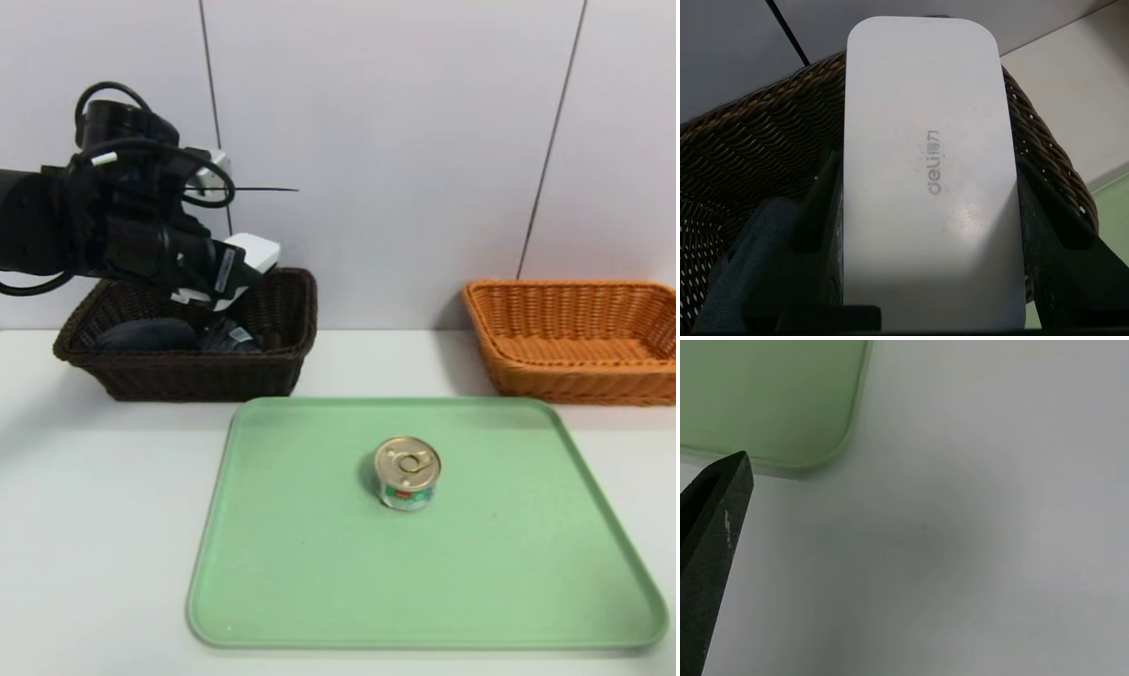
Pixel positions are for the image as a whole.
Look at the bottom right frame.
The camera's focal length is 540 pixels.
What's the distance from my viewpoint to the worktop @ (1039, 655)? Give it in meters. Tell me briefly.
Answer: In camera coordinates, the worktop @ (1039, 655) has a depth of 0.285m.
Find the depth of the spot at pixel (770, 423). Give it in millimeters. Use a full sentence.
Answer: The spot at pixel (770, 423) has a depth from the camera of 320mm.
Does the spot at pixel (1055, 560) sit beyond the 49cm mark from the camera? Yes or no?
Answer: No.
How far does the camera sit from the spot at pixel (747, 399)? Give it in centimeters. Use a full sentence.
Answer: In camera coordinates, the spot at pixel (747, 399) has a depth of 32.3cm.
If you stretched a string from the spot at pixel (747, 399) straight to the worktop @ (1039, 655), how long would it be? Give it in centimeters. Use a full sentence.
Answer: In the real scene, the spot at pixel (747, 399) and the worktop @ (1039, 655) are separated by 22.2cm, point to point.
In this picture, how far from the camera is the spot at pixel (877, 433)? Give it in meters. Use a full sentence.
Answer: The z-distance from the camera to the spot at pixel (877, 433) is 0.315m.
